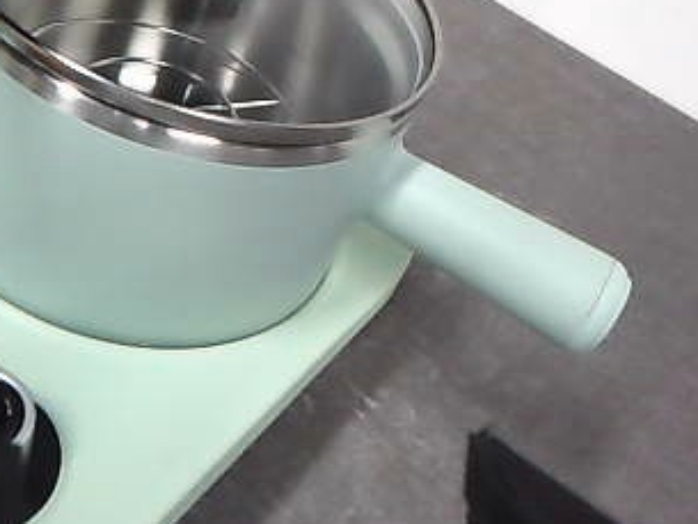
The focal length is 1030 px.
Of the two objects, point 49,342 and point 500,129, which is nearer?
point 49,342

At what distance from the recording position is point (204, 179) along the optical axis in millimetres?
272

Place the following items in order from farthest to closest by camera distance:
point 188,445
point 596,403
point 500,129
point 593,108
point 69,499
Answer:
point 593,108 → point 500,129 → point 596,403 → point 188,445 → point 69,499

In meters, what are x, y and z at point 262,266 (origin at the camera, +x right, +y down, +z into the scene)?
(-0.026, 0.001, 0.311)

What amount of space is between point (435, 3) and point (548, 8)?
8.3 cm

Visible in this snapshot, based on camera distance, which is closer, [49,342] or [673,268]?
[49,342]

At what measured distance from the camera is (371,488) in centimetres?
38.8

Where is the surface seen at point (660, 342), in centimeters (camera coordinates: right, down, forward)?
(14.8, 3.8, 51.6)

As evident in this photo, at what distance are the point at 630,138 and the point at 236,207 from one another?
42.3cm

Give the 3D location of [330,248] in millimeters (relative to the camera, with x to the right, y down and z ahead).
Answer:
(-6, -4, 335)

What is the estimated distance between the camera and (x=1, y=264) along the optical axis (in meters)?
0.30

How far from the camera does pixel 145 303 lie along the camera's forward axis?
12.04 inches

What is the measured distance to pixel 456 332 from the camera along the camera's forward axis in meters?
0.47

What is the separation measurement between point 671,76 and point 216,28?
423 mm

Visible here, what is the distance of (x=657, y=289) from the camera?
548 mm

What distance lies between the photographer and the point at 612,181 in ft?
1.99

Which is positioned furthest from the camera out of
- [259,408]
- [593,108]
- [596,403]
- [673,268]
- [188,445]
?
[593,108]

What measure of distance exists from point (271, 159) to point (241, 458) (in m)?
0.14

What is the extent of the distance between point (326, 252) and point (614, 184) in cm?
31.3

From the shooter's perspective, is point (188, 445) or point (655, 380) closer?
point (188, 445)

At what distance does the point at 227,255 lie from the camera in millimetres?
298

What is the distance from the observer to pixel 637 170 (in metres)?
0.63

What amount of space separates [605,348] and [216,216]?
269mm
